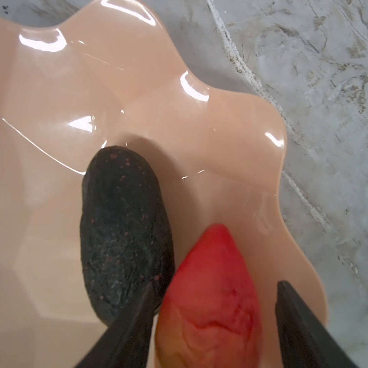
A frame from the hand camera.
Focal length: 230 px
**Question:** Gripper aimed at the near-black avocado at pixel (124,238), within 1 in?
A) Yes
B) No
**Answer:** B

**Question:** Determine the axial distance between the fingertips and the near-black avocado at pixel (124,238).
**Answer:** 22 mm.

